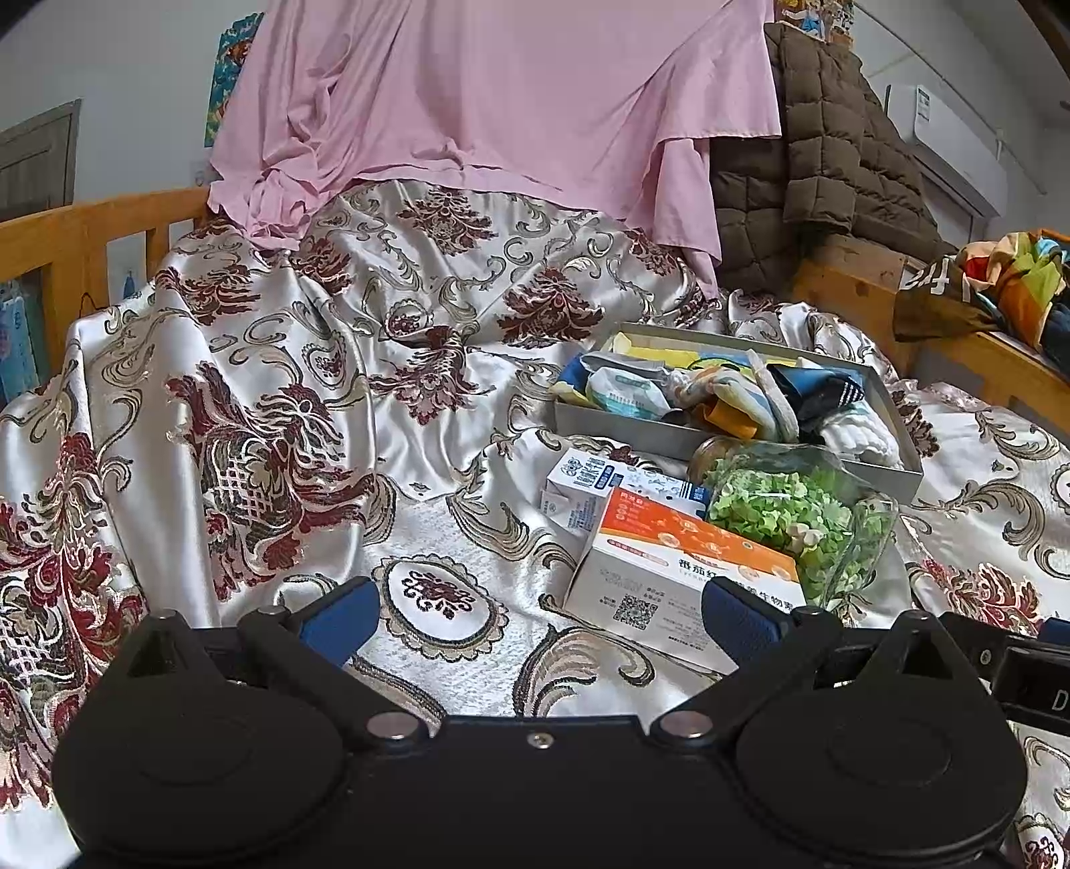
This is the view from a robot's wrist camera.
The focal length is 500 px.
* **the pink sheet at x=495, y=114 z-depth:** 90 cm.
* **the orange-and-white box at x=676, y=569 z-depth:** 23 cm.
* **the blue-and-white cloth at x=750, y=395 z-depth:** 36 cm.
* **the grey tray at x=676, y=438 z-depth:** 41 cm.
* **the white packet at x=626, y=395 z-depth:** 43 cm.
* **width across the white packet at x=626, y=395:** 4 cm.
